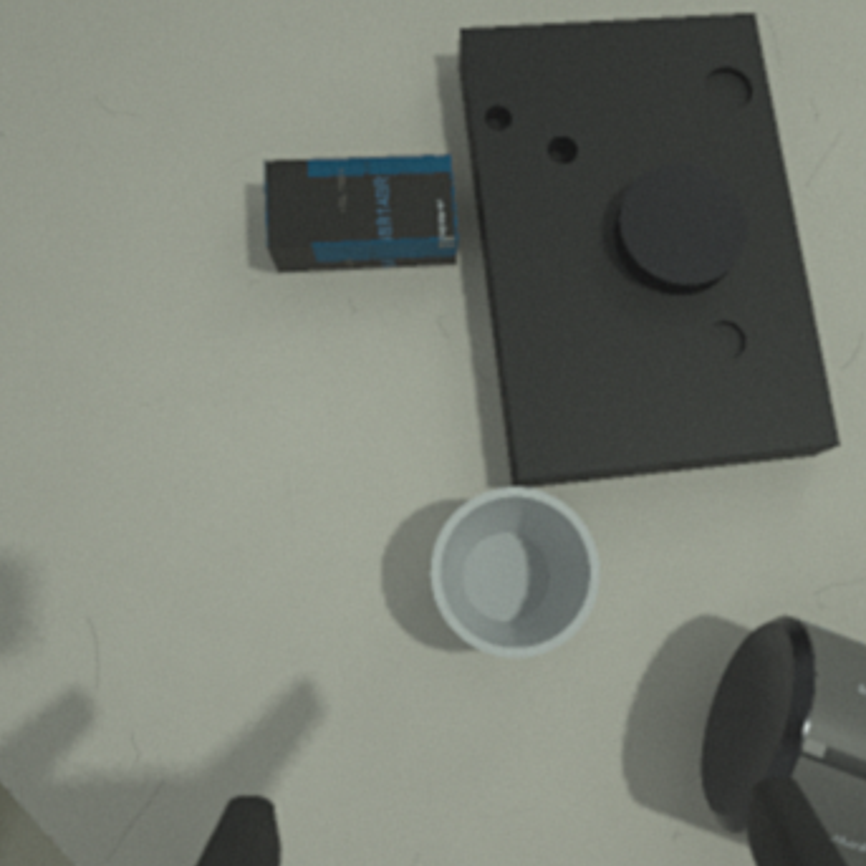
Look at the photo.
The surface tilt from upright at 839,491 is 90 deg.
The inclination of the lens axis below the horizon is 77 deg.
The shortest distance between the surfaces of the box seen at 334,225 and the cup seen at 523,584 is 10.1 centimeters.
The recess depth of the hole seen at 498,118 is 0.9 centimeters.
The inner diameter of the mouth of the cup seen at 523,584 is 5.1 centimeters.
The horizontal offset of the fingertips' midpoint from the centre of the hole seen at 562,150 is 21.5 centimeters.
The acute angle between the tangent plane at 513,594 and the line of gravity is 90 deg.
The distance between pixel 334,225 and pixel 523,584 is 15.4 centimeters.
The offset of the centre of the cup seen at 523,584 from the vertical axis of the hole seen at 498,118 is 18.0 centimeters.
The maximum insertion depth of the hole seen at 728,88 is 0.4 centimeters.
